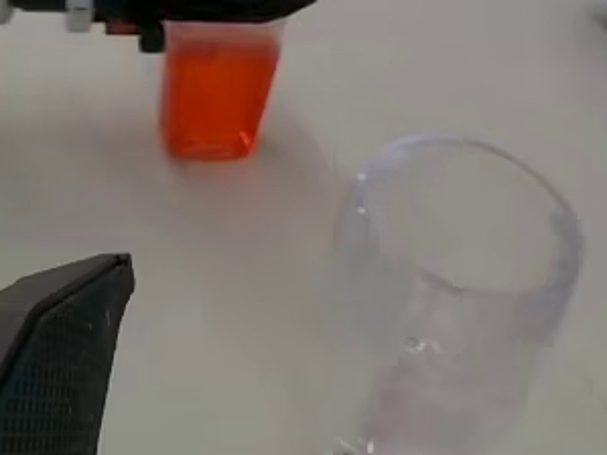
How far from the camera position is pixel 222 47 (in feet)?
1.299

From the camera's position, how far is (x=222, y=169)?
44.5cm

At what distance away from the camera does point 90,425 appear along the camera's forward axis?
88 mm

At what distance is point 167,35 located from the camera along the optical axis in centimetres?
38.7

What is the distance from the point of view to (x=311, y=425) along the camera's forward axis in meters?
0.334

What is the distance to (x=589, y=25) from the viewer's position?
66.0 centimetres

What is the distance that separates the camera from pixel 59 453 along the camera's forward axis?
7.8 cm

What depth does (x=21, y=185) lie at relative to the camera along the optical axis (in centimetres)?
40.9

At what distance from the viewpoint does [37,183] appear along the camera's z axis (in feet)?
1.347
